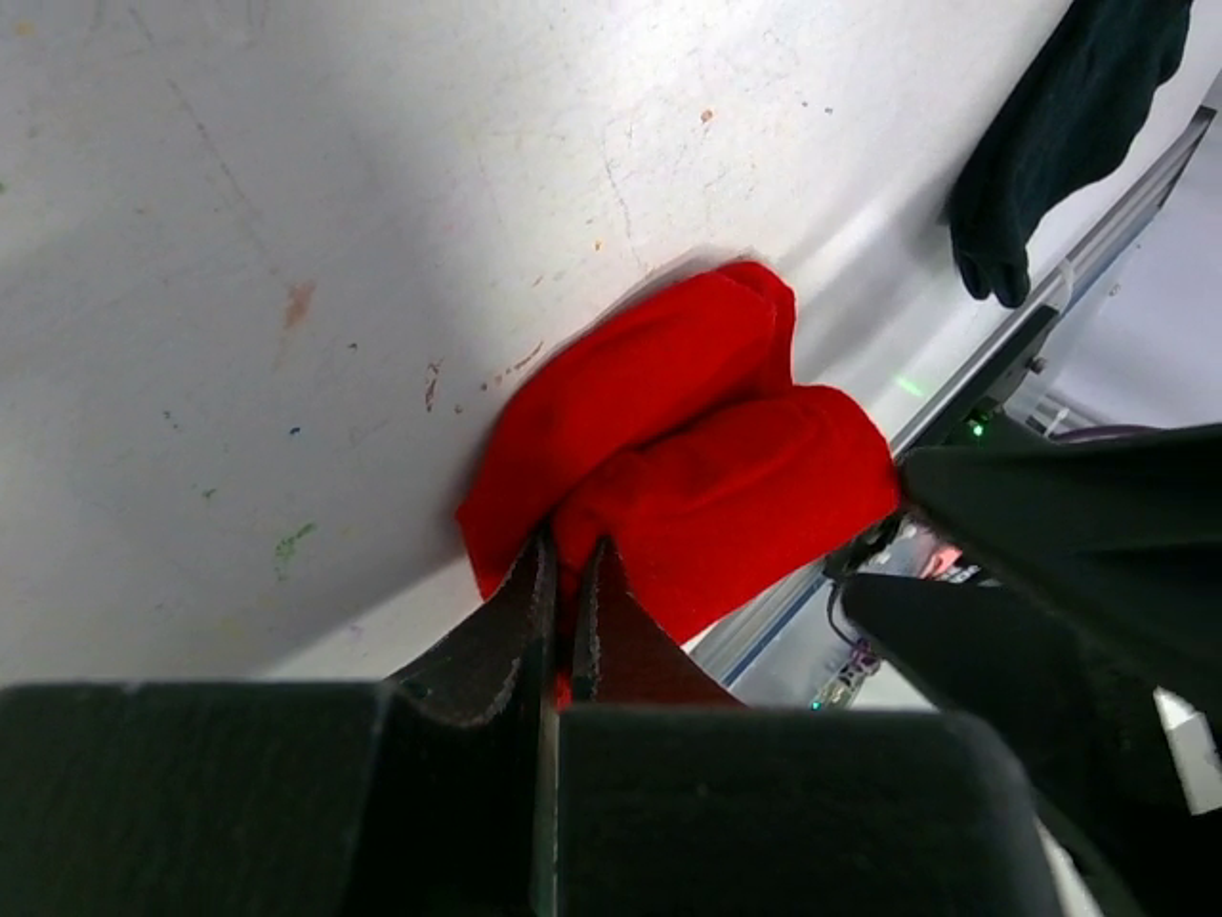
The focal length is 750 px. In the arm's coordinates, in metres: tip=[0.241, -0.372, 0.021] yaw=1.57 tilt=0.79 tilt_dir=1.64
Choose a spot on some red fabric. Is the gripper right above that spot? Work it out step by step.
Red fabric: pixel (669, 438)
Going straight down, the gripper lands at: (535, 515)
Gap right in the picture ≈ 0.026 m
Gap up in the picture ≈ 0.015 m
Picture right, in the arm's axes = (cos(yaw), sin(yaw)) = (cos(1.57), sin(1.57)) = (0.001, 1.000)
Picture up, in the arm's axes = (-sin(yaw), cos(yaw)) = (-1.000, 0.001)
Move = gap right * picture right + gap up * picture up = 0.026 * (0.001, 1.000) + 0.015 * (-1.000, 0.001) = (-0.015, 0.026) m
Goal = tip + move = (0.241, -0.372) + (-0.015, 0.026) = (0.226, -0.346) m
Distance to move = sqrt((-0.015)^2 + 0.026^2) = 0.030 m
Lined up (within 0.02 m)? 0.030 >= 0.02, so no
